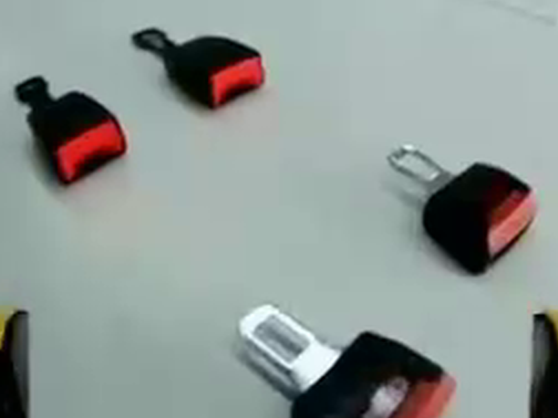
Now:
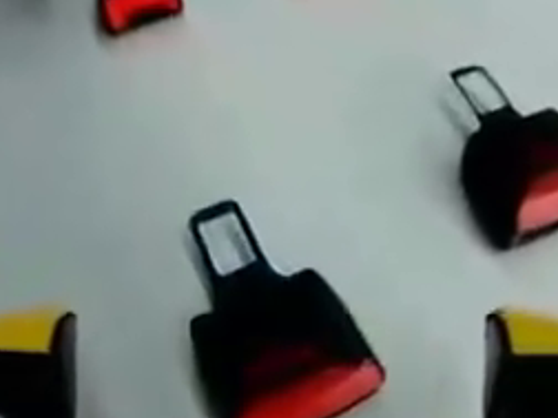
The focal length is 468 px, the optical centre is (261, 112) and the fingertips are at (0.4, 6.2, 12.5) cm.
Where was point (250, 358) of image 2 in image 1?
[363, 410]
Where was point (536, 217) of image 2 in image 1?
[498, 242]
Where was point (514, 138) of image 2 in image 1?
[458, 190]
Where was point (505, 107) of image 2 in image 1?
[440, 172]
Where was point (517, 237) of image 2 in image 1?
[488, 261]
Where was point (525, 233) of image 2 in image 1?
[493, 256]
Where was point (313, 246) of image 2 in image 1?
[340, 320]
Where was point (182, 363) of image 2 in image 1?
out of view
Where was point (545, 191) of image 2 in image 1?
[499, 220]
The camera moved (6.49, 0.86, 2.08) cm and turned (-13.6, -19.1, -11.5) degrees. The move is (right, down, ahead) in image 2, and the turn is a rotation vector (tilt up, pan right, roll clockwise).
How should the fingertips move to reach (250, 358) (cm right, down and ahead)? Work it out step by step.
In image 1: (363, 410)
Lens distortion: large, but it has little effect on this depth
Corrected for the turn = (363, 410) rotated by (13.6, 19.1, 11.5) degrees = (467, 324)
Disparity in x = 467 - 250 = 217 px
Pixels from centre = 467 - 261 = 206 px
Depth = (focal length * move right - pixels from centre * move ahead) / disparity = (468 * 6.49 - 206 * 2.08) / 217 = (3037.32 - 428.48) / 217 = 2608.84 / 217 = 12.0 cm
Right of the camera: about -0.3 cm
Down from the camera: about 7.0 cm
From the fingertips = (right, down, depth) - fingertips = (-0.3, 7.0, 12.0) - (0.4, 6.2, 12.5) = (-0.7, 0.8, -0.5) cm
Would closing now pinch that exact spot? yes
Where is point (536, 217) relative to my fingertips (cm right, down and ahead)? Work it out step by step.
In image 1: (498, 242)
Lens distortion: large, but it has little effect on this depth
Corrected for the turn = (498, 242) rotated by (13.6, 19.1, 11.5) degrees = (691, 216)
Disparity in x = 691 - 536 = 155 px
Pixels from centre = 691 - 261 = 430 px
Depth = (focal length * move right - pixels from centre * move ahead) / disparity = (468 * 6.49 - 430 * 2.08) / 155 = (3037.32 - 894.4) / 155 = 2142.92 / 155 = 13.8 cm
Right of the camera: about 9.4 cm
Down from the camera: about 3.6 cm
From the fingertips = (right, down, depth) - fingertips = (9.4, 3.6, 13.8) - (0.4, 6.2, 12.5) = (9.0, -2.6, 1.3) cm
Would closing now pinch that exact spot? no
